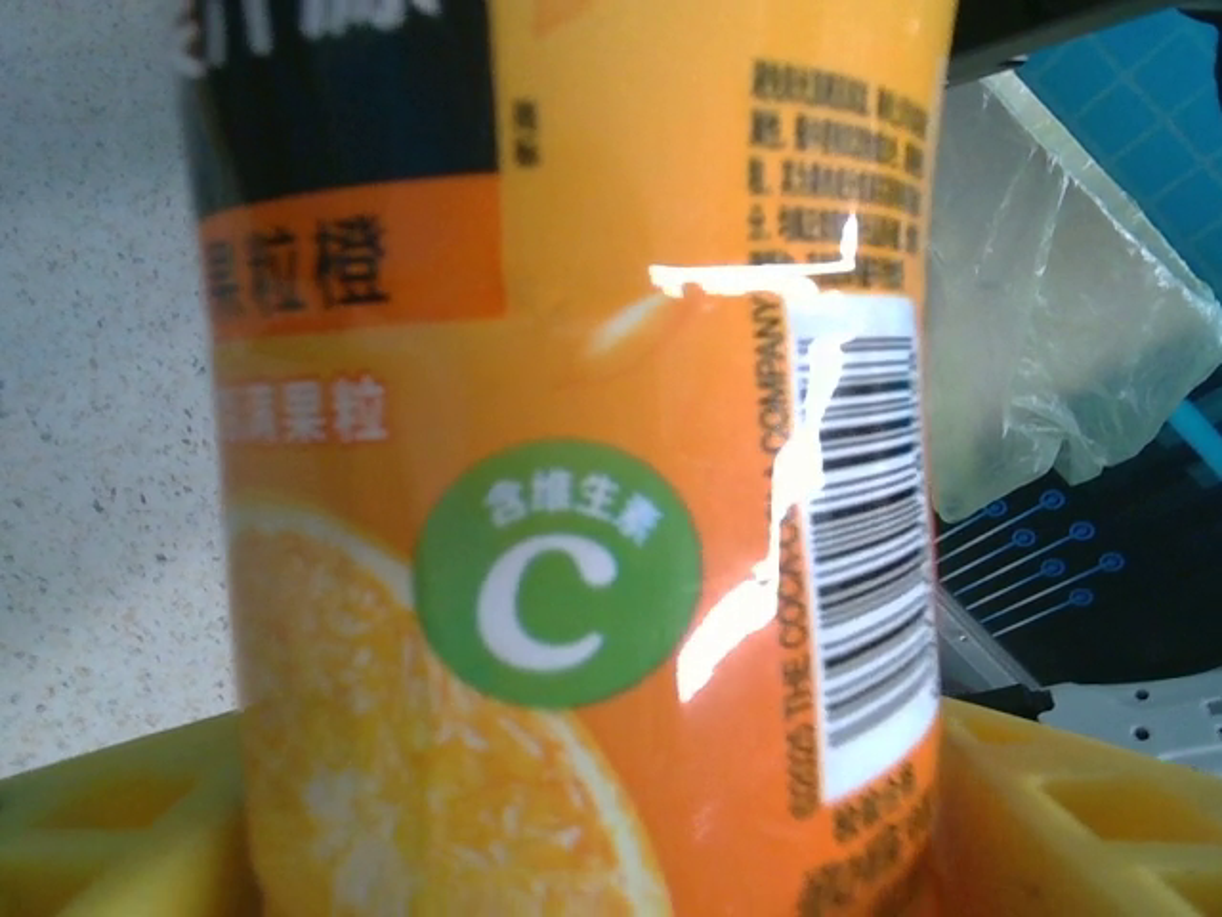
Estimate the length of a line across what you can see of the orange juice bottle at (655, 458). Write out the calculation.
Real size ≈ 5.8 cm
Endpoints: (224, 458), (921, 458)
Apparent size = 921 - 224 = 697 px
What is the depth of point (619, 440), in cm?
5.2
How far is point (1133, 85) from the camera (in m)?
0.451
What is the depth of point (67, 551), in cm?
28.2
